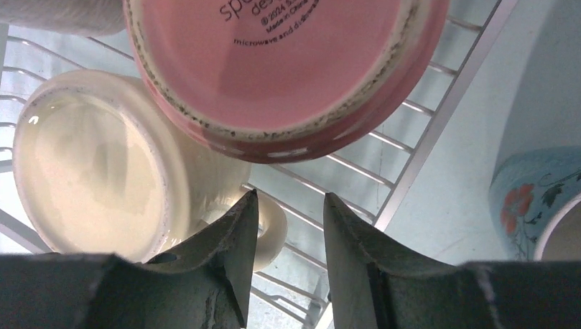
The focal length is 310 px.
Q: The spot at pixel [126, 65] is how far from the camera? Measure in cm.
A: The scene depth at the spot at pixel [126, 65] is 27.2 cm.
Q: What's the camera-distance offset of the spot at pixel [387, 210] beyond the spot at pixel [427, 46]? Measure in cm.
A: Subtracting the depth of the spot at pixel [427, 46] from that of the spot at pixel [387, 210] gives 9.8 cm.
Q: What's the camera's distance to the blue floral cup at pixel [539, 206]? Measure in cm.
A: Along the camera's viewing axis, the blue floral cup at pixel [539, 206] is 12.3 cm out.
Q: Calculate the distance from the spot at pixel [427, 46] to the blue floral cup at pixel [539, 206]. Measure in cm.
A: Going straight from the spot at pixel [427, 46] to the blue floral cup at pixel [539, 206] covers 9.9 cm.
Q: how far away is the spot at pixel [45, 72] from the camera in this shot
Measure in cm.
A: Seen from the camera, the spot at pixel [45, 72] lies at a depth of 29.8 cm.
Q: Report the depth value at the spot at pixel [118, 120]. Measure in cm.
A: Measured from the camera, the spot at pixel [118, 120] is 12.8 cm away.
